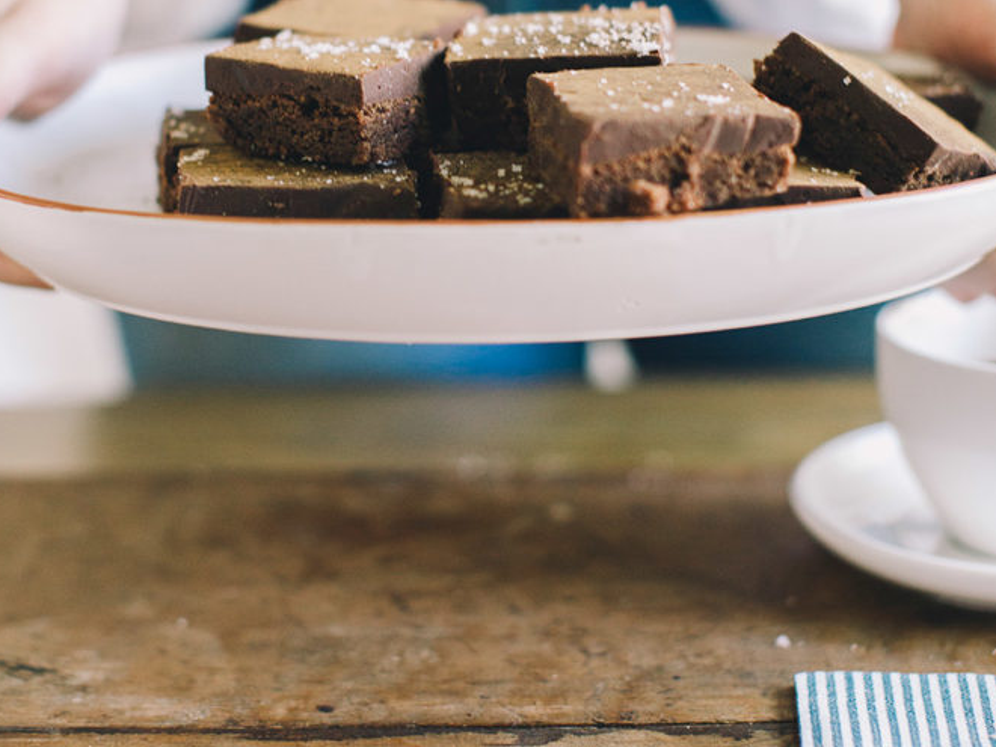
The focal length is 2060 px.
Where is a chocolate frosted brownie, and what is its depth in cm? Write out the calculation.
Location: (655, 138)
Edge pixels: (531, 135), (796, 142)
Size in the image = √((796 − 531)² + (142 − 135)²) = 265 px
Physical size ≈ 6.3 cm
Distance from the camera = focal length × physical size ÷ size in the image = 2060 × 6.3 ÷ 265 = 49.0 cm
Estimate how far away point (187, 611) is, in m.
0.551
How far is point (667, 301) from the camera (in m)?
0.474
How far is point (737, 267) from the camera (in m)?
0.472
